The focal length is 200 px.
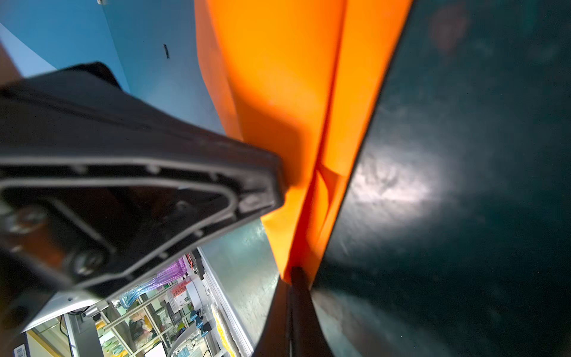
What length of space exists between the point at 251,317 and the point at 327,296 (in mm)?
149

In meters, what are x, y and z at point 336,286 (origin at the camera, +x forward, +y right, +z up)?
(0.075, 0.018, -0.043)

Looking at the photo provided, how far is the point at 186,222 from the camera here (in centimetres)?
6.5

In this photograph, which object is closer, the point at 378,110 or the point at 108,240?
the point at 378,110

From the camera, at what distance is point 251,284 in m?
0.16

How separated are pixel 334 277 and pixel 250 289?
120 millimetres

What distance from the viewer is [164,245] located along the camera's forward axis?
0.06 m

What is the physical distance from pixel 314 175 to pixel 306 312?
0.141 ft

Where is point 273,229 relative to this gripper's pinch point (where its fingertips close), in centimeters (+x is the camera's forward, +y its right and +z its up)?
(-0.4, -0.6, 2.4)

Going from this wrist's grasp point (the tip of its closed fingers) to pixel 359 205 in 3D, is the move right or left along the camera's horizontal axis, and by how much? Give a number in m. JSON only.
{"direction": "right", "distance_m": 0.021}

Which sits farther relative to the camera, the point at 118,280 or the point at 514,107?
the point at 118,280

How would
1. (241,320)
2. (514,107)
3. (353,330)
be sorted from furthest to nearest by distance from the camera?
(241,320), (353,330), (514,107)

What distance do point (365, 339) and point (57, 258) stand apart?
10.0 cm

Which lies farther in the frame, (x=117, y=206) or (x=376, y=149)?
(x=117, y=206)

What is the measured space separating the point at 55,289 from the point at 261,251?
0.279ft

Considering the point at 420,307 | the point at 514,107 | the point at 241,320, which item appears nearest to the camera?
the point at 514,107

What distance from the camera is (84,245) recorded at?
0.06m

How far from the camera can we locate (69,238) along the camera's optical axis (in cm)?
5.8

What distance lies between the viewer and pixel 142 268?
6.9 centimetres

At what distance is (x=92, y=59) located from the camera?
1.537 feet

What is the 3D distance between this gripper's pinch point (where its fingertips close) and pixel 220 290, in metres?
0.26

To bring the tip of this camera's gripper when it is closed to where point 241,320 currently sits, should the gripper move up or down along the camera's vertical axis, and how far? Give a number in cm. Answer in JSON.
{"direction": "down", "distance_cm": 12.1}

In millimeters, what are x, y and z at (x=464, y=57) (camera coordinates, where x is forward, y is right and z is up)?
(32, 28, 16)

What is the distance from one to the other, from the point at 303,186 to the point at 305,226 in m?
0.02

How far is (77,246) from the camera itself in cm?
5.9

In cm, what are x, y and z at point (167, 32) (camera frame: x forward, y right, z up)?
(14.1, -8.5, 8.8)

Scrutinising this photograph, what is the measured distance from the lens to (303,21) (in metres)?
0.05
